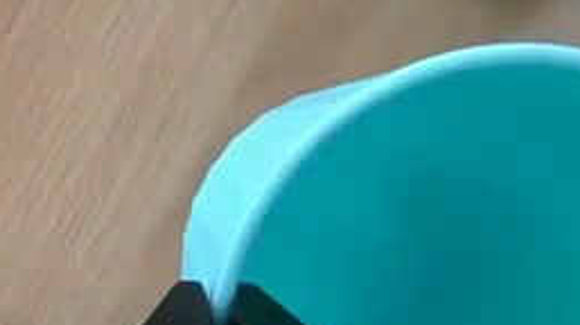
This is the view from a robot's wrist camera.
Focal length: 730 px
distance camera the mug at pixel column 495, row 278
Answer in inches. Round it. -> 6
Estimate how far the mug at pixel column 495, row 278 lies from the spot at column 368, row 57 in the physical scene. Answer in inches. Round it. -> 3
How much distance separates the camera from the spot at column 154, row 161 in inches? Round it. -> 8
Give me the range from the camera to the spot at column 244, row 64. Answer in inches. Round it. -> 8
